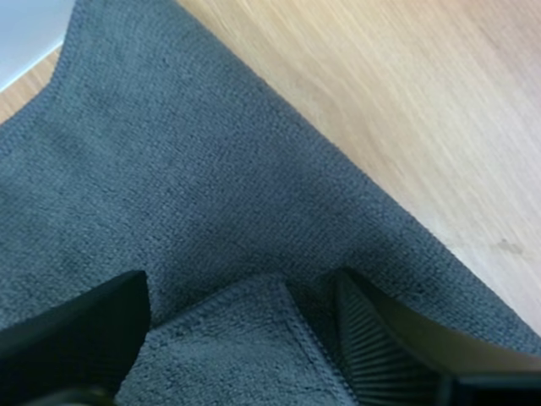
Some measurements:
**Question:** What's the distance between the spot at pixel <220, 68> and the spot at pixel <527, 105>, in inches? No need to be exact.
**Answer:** I get 4 in.

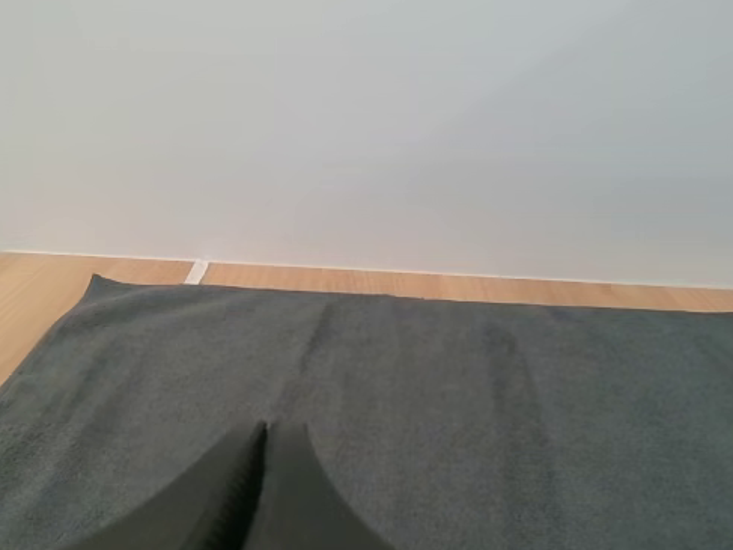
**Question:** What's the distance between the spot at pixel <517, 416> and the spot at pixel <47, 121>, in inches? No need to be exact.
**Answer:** I get 16 in.

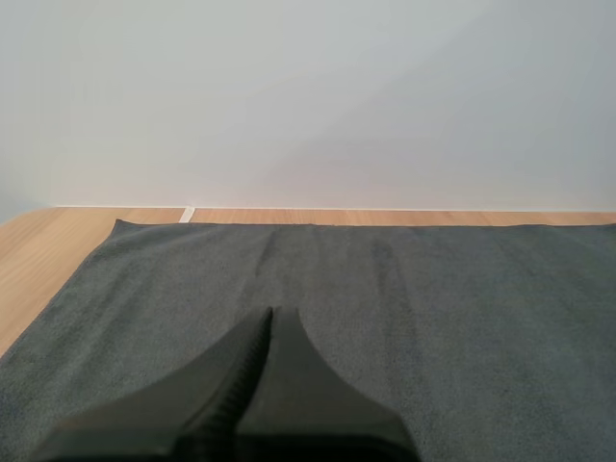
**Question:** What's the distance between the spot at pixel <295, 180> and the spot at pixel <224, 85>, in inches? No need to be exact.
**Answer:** I get 5 in.

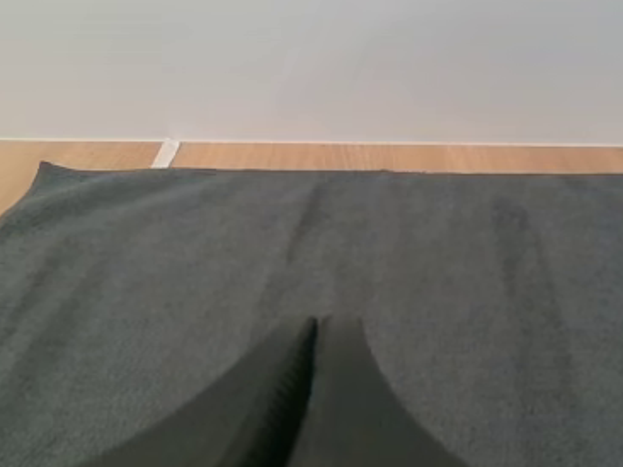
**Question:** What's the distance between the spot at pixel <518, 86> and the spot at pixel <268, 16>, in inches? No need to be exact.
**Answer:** I get 7 in.

